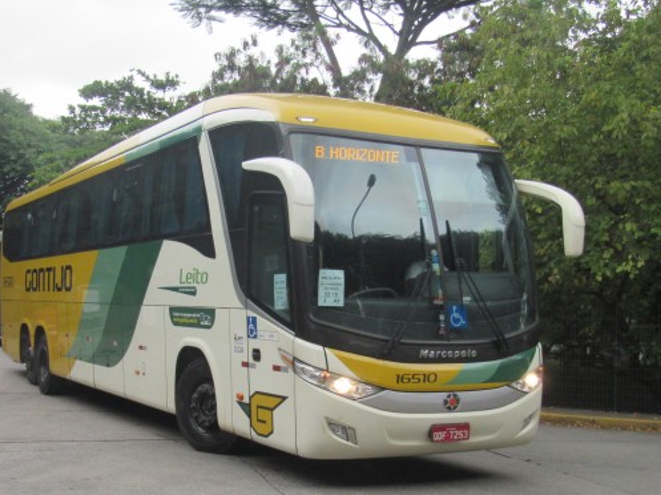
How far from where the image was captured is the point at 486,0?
24.2m

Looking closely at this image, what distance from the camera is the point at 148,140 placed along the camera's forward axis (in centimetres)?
1022

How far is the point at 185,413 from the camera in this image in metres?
8.86

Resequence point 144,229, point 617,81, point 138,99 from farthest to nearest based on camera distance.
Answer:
point 138,99, point 617,81, point 144,229

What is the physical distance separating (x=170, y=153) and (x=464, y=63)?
15.0m

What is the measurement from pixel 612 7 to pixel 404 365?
8.27 metres

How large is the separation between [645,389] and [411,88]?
10.9 meters

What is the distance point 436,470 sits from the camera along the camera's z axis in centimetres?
828

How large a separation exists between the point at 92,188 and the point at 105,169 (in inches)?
23.5

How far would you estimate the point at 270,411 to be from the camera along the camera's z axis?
740 cm

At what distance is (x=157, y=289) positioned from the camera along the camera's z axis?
31.5 feet

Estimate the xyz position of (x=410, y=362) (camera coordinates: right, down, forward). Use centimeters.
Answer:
(65, 94, 698)

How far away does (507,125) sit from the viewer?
1312 cm

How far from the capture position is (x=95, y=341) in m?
11.6

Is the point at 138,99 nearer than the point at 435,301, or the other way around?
the point at 435,301

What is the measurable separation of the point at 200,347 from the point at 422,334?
2.54 meters

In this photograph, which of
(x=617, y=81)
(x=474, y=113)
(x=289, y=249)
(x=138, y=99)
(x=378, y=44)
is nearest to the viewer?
(x=289, y=249)

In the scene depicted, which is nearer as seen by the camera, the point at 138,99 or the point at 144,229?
the point at 144,229

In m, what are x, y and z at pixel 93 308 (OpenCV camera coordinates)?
(-3.25, 0.83, 11.58)

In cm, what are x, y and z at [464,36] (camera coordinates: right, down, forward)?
(317, -499, 2049)

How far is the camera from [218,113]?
8.44 metres

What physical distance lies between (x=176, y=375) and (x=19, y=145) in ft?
109

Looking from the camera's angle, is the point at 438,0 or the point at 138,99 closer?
the point at 438,0
